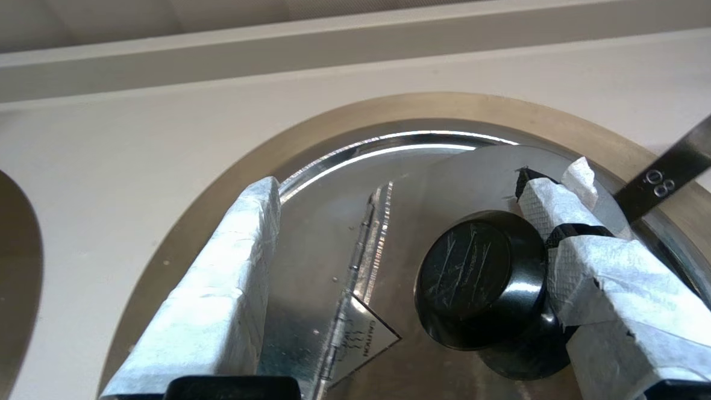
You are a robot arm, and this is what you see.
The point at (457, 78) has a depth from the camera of 245 millimeters.
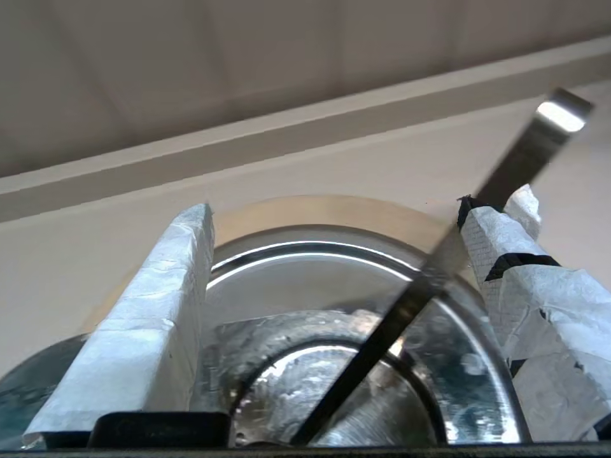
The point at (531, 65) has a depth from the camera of 268 millimeters.
